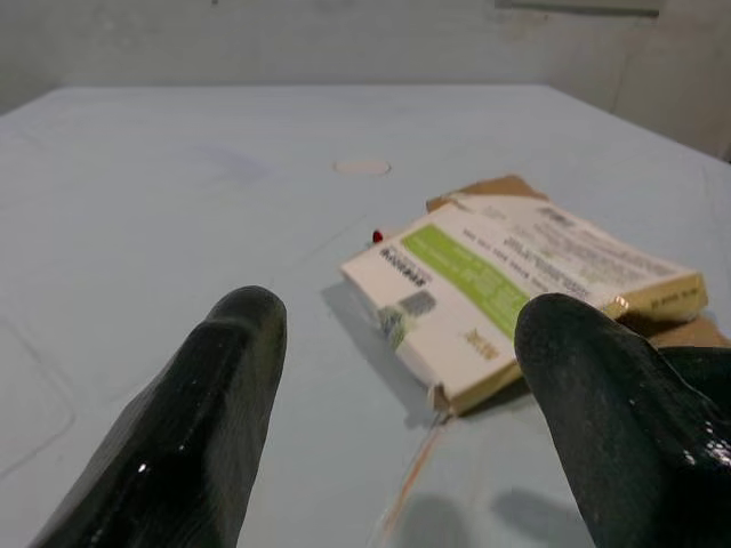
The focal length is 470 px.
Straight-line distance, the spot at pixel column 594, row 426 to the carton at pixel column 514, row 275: 0.150 m.
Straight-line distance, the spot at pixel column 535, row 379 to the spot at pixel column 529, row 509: 0.078 m.
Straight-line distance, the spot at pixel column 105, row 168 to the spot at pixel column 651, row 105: 0.942 m.
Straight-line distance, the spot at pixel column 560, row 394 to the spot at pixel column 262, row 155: 0.400 m.
